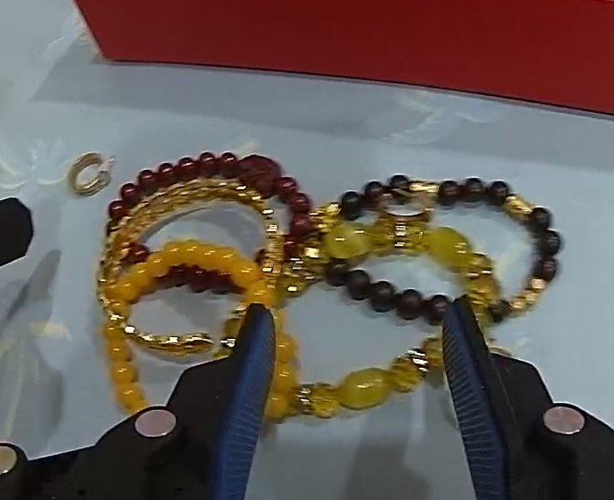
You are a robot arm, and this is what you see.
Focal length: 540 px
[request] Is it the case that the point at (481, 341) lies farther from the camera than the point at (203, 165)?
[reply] no
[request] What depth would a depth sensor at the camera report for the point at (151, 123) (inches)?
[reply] 8.1 inches
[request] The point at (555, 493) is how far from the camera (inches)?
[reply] 2.6 inches
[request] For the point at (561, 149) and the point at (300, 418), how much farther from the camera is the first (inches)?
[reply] 1.0 inches
